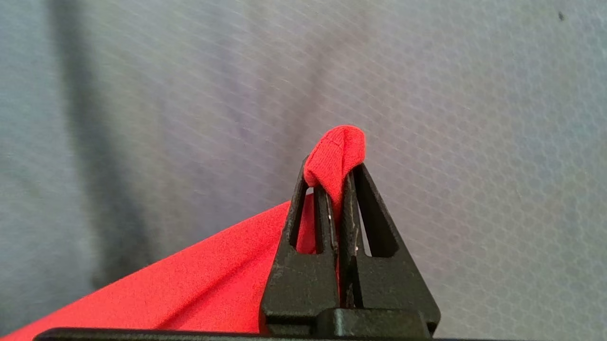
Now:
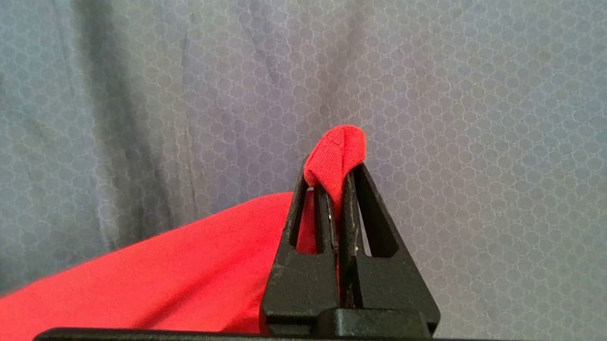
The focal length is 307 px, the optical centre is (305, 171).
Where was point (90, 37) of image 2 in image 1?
[76, 102]
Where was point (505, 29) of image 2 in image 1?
[452, 78]
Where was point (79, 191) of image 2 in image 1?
[68, 241]
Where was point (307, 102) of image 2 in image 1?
[274, 152]
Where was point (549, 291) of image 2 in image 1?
[503, 318]
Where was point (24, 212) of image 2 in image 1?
[18, 263]
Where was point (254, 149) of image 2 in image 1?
[227, 197]
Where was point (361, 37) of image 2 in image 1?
[321, 91]
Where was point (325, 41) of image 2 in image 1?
[288, 97]
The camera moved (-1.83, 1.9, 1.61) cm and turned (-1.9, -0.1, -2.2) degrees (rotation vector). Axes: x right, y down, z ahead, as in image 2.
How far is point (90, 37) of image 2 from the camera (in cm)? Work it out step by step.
In image 1: (76, 102)
Lens distortion: small
With the camera's turn undone = (76, 102) rotated by (1.9, 0.1, 2.2) degrees = (78, 82)
Disparity in y = 82 - 37 = 45 px
Pixels from centre = 82 - 171 = -89 px
Depth = (focal length · move down - pixels from centre · move ahead) / disparity = (307 · 1.9 - (-89) · 1.61) / 45 = (583.3 - (-143.29)) / 45 = 726.59 / 45 = 16.1 cm
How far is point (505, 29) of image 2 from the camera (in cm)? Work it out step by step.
In image 1: (452, 78)
Lens distortion: small
With the camera's turn undone = (452, 78) rotated by (1.9, 0.1, 2.2) degrees = (458, 73)
Disparity in x = 458 - 505 = -47 px
Pixels from centre = 458 - 305 = 153 px
Depth = (focal length · move right - pixels from centre · move ahead) / disparity = (307 · (-1.83) - 153 · 1.61) / (-47) = (-561.81 - 246.33) / (-47) = -808.14 / (-47) = 17.2 cm
